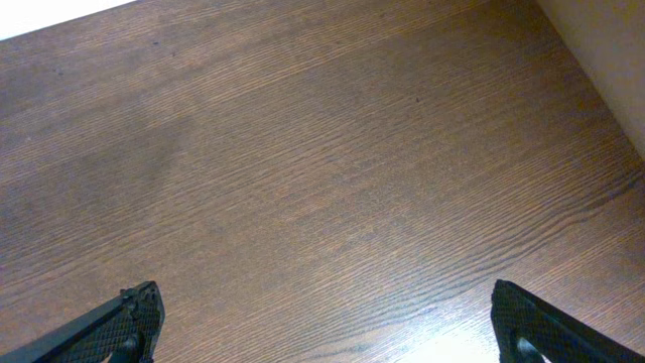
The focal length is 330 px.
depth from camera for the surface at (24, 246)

Estimated at 28.7 centimeters.

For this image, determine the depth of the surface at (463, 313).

I'd say 30.6 centimeters.

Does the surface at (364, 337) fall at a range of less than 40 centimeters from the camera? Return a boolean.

True

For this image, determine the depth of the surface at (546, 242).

About 33.0 centimeters.

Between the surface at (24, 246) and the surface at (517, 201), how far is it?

Close to 47.1 centimeters.

